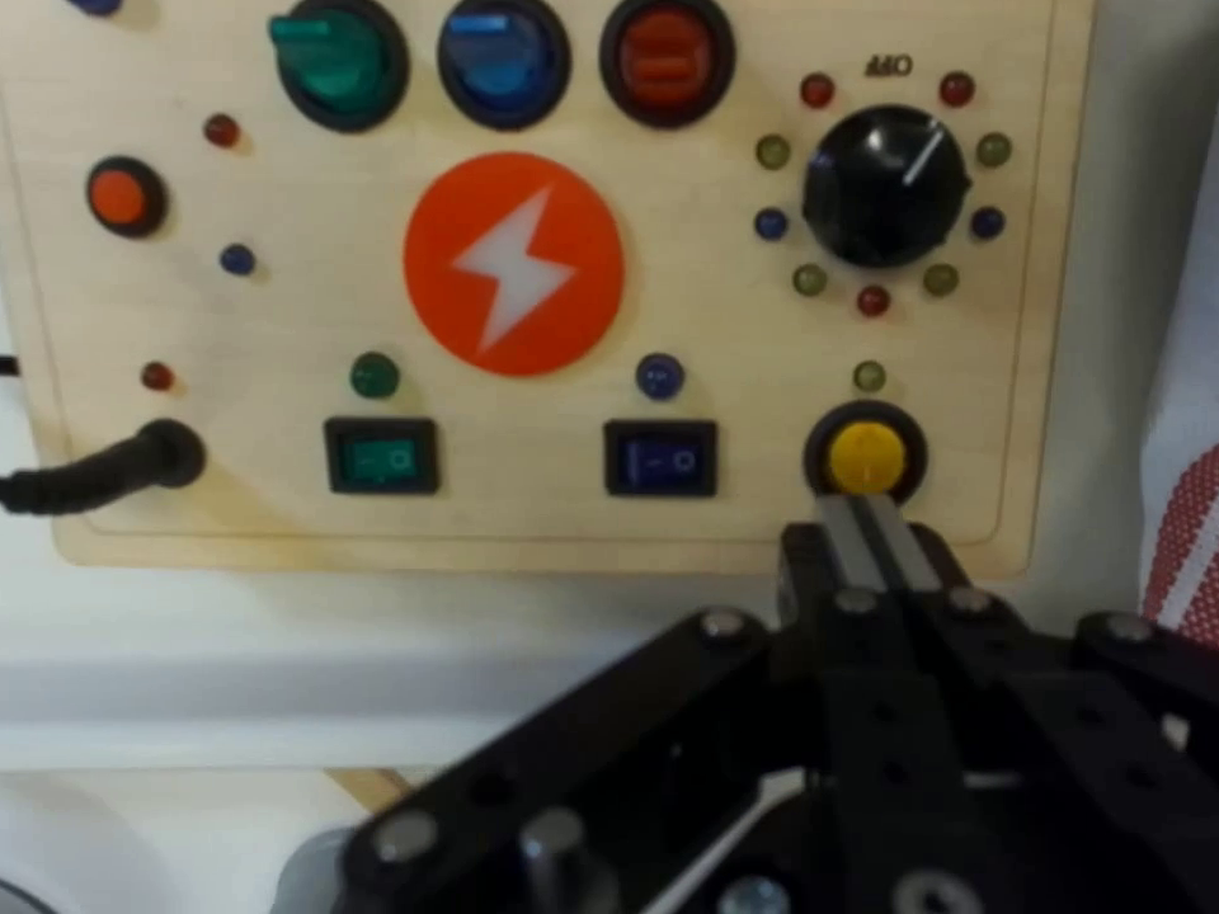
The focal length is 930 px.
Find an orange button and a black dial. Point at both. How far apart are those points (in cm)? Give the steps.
Orange button: pixel (664, 52), depth ≈ 15.1 cm
Black dial: pixel (885, 185), depth ≈ 15.0 cm
Offset across the image ≈ 4.2 cm
Depth offset = 15.1 - 15.0 = 0.1 cm
Straight-line distance = √(offset across the image² + depth offset²) = √(4.2² + 0.1²) = 4.2 cm
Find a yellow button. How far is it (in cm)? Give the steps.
Pixel: (867, 461)
Opposite edges: (827, 458), (907, 458)
Size in pixels = 907 - 827 = 80 px
Actual size ≈ 1.5 cm
Distance from the camera = focal length · actual size / size in pixels = 930 · 1.5 / 80 = 17.4 cm
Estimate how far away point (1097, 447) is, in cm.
19.9
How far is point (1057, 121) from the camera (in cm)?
15.5
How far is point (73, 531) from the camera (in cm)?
18.8
